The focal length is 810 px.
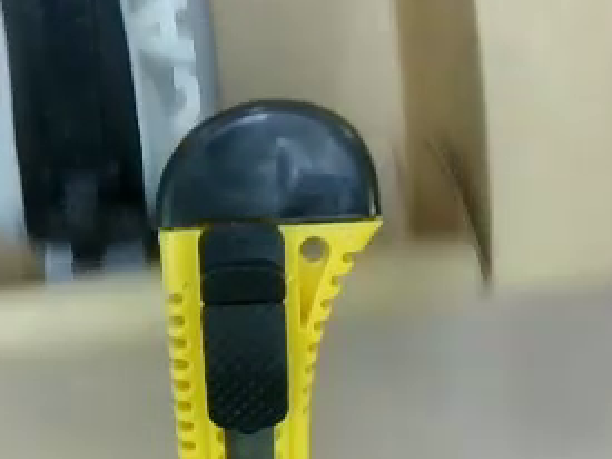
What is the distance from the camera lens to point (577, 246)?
0.229m

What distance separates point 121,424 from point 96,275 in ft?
0.355

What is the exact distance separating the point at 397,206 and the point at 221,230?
0.191 m

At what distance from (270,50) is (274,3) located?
1.8 cm

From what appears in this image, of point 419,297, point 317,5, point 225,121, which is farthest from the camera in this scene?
point 317,5

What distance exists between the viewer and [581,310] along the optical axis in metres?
0.322

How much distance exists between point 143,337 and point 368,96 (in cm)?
13.0

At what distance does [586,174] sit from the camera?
22.8cm

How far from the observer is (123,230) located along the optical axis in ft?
0.696

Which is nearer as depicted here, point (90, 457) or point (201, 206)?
point (201, 206)

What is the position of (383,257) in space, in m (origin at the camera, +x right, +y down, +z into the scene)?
(0.021, 0.007, 0.220)

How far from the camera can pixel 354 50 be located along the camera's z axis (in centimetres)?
29.2

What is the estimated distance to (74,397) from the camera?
0.986 feet

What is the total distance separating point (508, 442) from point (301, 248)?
0.239 m

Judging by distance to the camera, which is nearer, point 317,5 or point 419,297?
point 419,297

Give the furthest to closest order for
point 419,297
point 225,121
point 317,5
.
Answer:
1. point 317,5
2. point 419,297
3. point 225,121

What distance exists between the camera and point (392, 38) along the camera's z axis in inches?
11.54

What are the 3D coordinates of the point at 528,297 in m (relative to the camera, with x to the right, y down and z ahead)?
(0.091, 0.026, 0.318)

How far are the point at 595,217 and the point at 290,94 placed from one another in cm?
12.0

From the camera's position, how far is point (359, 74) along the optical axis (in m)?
0.294

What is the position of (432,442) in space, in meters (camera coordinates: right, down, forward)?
(0.054, 0.087, 0.321)

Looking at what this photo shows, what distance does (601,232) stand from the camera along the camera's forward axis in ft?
0.758

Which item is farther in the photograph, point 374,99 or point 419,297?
point 374,99
